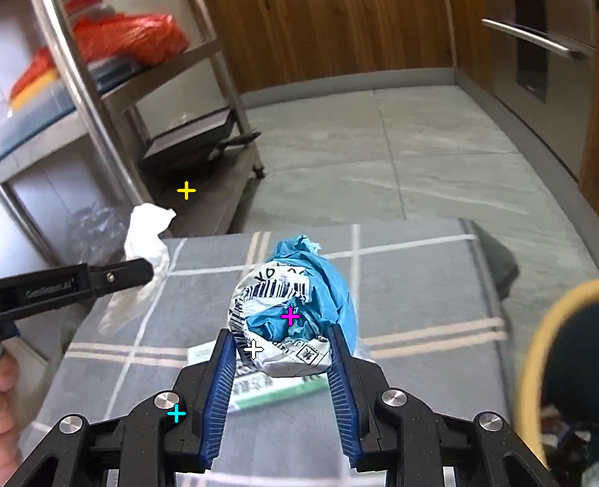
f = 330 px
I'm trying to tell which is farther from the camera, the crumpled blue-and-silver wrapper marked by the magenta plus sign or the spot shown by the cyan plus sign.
the crumpled blue-and-silver wrapper marked by the magenta plus sign
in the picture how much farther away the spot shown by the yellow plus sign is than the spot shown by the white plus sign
approximately 74.1 cm
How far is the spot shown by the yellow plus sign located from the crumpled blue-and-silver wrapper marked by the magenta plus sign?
approximately 81.1 cm
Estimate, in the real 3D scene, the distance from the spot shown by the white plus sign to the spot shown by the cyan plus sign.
approximately 4.1 cm
